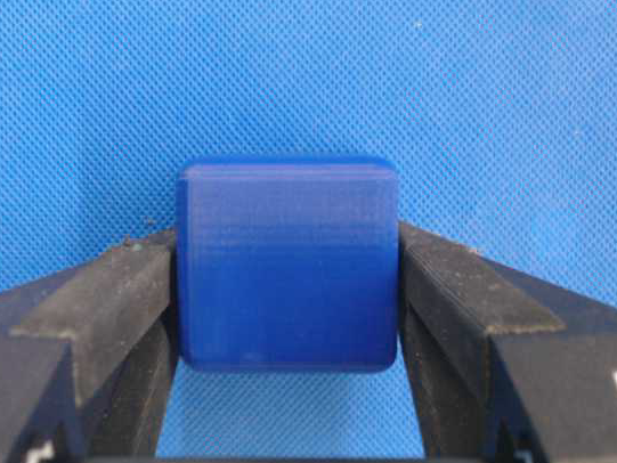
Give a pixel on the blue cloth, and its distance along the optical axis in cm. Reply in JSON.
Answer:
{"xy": [500, 68], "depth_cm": 17.1}

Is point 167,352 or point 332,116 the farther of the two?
point 332,116

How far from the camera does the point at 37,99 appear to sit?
0.552 ft

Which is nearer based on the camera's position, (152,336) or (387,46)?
(152,336)

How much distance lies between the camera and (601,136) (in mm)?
174

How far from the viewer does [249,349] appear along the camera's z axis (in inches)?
5.46

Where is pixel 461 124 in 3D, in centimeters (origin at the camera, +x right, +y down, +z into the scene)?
(3.6, -2.5, 17.2)

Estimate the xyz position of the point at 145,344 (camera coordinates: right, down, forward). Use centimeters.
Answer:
(-3.1, 2.2, 13.8)

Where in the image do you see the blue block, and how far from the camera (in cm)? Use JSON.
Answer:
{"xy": [289, 265], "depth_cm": 13.8}

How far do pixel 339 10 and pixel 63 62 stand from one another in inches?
2.59

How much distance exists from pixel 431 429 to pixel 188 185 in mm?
63

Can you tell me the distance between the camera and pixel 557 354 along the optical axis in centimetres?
9.1

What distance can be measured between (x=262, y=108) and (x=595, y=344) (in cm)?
10.1

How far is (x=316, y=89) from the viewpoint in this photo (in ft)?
0.56

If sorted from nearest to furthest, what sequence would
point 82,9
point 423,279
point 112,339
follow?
point 112,339, point 423,279, point 82,9

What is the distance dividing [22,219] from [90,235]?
0.02 m

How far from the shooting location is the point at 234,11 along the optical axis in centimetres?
16.7

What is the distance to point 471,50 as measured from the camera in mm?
170

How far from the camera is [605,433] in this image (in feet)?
0.29
